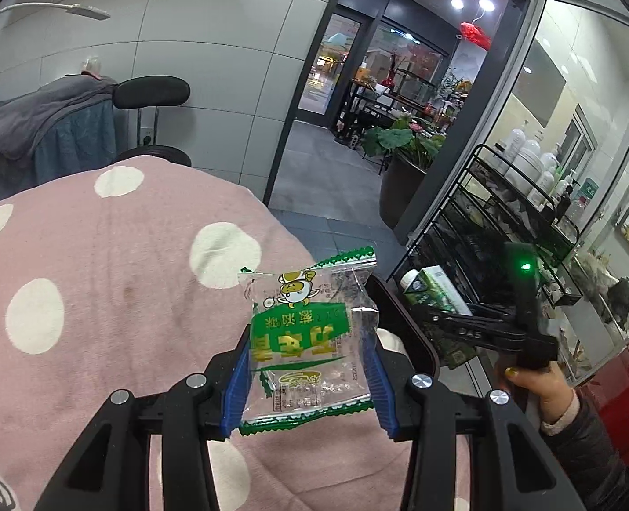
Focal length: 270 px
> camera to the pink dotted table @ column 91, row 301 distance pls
Around 16.4 centimeters
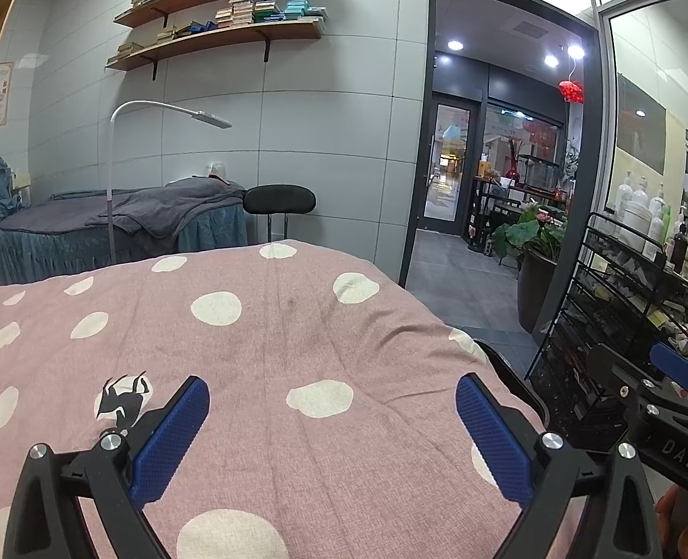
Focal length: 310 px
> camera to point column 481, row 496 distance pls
Around 14.9 centimeters
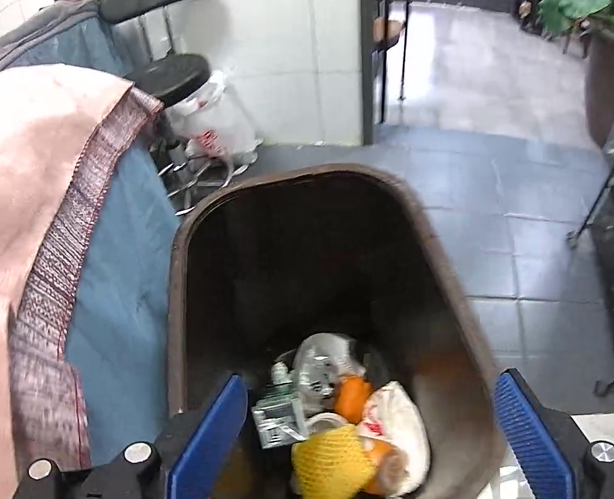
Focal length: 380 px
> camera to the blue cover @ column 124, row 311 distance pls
Around 24.2 centimeters
